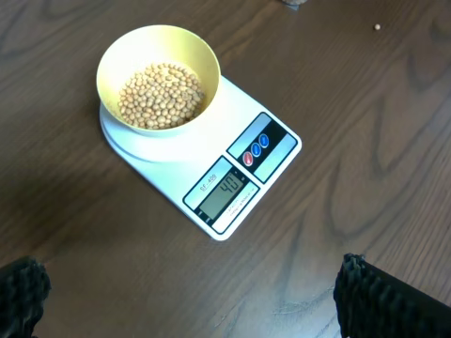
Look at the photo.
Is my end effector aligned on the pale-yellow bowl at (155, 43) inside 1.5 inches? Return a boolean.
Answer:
False
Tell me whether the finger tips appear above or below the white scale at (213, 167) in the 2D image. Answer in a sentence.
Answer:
The finger tips appear below the white scale at (213, 167) in the 2D image.
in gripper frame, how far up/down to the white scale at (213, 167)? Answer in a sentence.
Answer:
The up/down offset of the white scale at (213, 167) from the tool axis, in the tool frame, is 2.8 inches down.
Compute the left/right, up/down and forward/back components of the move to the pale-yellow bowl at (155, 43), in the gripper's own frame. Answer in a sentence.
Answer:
Shift 1.6 inches to the left, 2.0 inches up and 11.0 inches forward.
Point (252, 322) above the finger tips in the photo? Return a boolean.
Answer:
False.
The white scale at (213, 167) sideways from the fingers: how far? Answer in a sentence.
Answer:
It comes to 0.8 inches to the right.
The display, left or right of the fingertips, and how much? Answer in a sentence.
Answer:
I'd say 1.3 inches to the right.
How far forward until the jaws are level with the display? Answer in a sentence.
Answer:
It's 8.2 inches.
